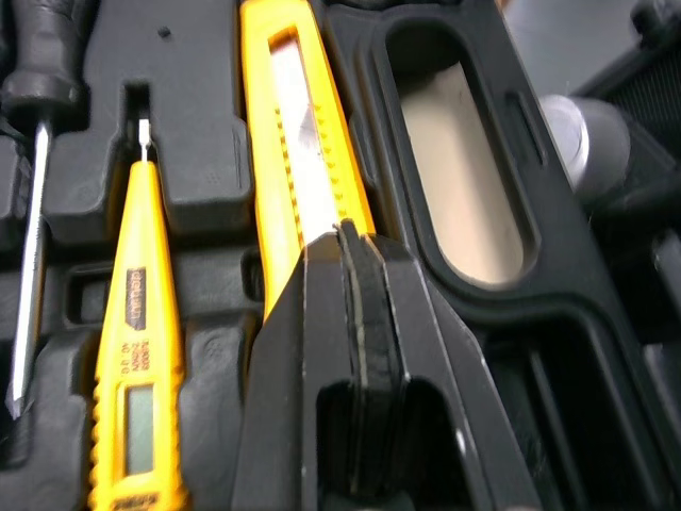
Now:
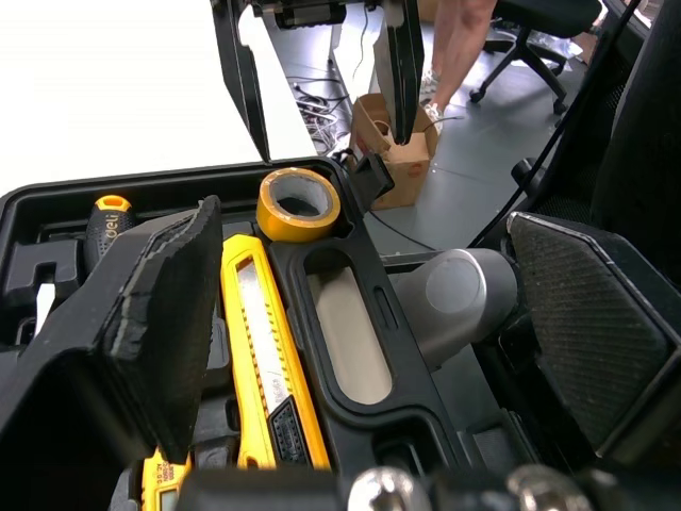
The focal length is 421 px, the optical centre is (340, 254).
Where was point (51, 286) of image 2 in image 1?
out of view
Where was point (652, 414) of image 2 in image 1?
on the gripper
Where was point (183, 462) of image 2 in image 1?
on the gripper
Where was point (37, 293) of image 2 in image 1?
out of view
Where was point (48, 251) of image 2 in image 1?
out of view
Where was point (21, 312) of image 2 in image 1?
out of view
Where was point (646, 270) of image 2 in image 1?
on the gripper
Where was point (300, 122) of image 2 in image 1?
out of view
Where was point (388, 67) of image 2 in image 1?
out of view
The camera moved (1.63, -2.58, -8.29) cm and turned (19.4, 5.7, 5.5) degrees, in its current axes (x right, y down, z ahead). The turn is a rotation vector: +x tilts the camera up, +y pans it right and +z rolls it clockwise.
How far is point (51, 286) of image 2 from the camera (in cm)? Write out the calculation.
Match in image 1: out of view, so can't triangulate
Estimated depth ≈ 20.5 cm
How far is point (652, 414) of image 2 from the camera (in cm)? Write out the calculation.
Match in image 1: it moves with the camera, so can't triangulate
Estimated depth ≈ 5.9 cm
